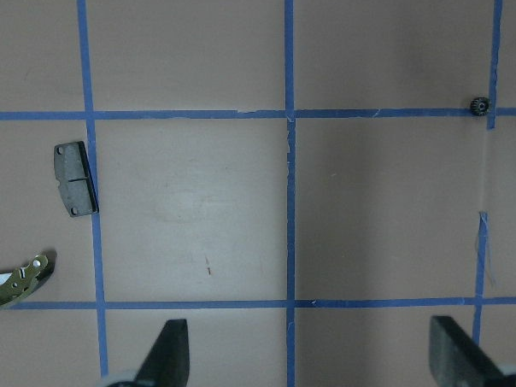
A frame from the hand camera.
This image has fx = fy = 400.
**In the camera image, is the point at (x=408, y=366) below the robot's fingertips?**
Yes.

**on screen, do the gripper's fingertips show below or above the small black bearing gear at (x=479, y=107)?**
In the frame, the gripper's fingertips are below the small black bearing gear at (x=479, y=107).

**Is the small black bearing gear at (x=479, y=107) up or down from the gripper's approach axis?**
Shift up.

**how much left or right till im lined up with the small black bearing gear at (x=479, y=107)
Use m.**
0.227m to the right or so.

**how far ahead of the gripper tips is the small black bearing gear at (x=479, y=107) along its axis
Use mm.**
About 325mm.

